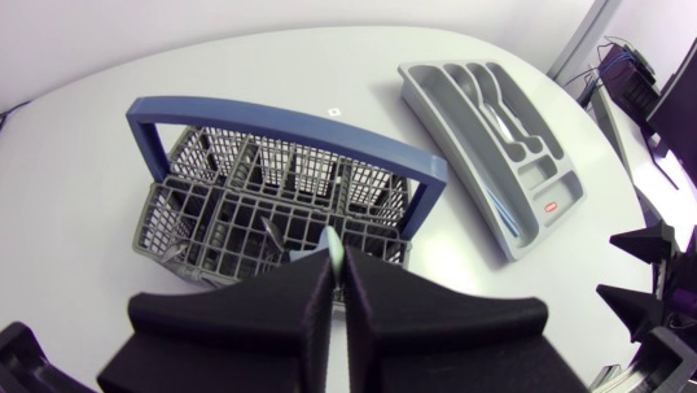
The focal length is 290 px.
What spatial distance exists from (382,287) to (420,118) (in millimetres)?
443

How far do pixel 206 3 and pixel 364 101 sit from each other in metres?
0.368

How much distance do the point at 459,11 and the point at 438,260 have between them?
697 millimetres

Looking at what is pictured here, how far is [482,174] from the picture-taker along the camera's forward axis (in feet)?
1.459

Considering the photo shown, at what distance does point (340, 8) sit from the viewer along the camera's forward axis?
0.558m

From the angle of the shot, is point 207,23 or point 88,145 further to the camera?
point 207,23

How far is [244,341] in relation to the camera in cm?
3.9

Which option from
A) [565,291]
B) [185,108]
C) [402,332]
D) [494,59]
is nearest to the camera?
[402,332]

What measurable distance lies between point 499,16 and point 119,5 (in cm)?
101.4

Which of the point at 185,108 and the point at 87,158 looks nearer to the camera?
the point at 185,108

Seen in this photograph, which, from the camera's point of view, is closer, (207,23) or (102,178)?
(102,178)

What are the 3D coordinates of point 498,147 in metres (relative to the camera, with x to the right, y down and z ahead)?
(0.236, -0.074, 0.416)

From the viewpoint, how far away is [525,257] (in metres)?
0.388

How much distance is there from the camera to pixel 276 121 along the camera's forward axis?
0.479ft

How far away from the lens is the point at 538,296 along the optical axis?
0.360 m

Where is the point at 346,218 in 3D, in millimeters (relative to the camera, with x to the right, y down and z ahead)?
(-1, 17, 225)

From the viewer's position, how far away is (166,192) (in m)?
0.215

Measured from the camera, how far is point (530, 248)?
359 millimetres

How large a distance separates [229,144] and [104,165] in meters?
0.267

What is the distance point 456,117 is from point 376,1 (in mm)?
347

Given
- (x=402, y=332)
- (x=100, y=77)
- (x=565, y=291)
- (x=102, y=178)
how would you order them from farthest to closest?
(x=100, y=77) > (x=565, y=291) > (x=102, y=178) > (x=402, y=332)

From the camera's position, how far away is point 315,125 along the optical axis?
150 millimetres

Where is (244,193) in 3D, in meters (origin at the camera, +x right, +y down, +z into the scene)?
(-0.082, -0.001, 0.223)
